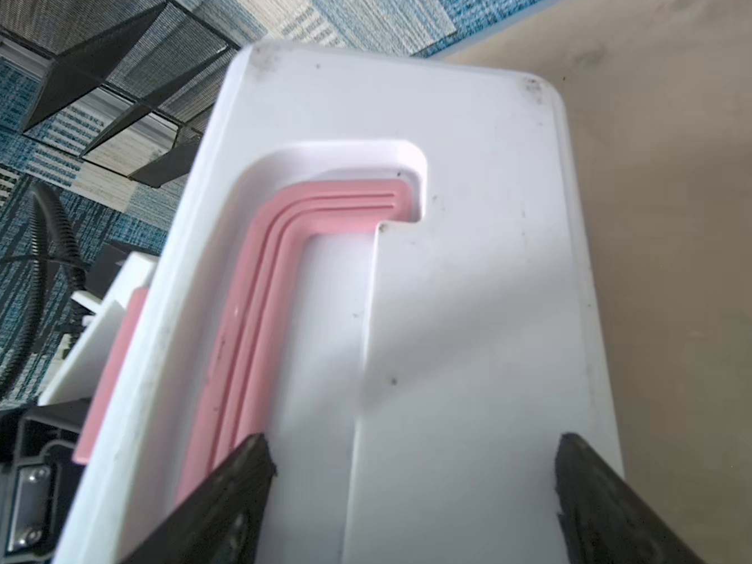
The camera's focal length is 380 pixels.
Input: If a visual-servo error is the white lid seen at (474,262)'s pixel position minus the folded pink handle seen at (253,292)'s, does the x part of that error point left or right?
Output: right
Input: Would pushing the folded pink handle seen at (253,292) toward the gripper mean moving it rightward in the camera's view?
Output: yes
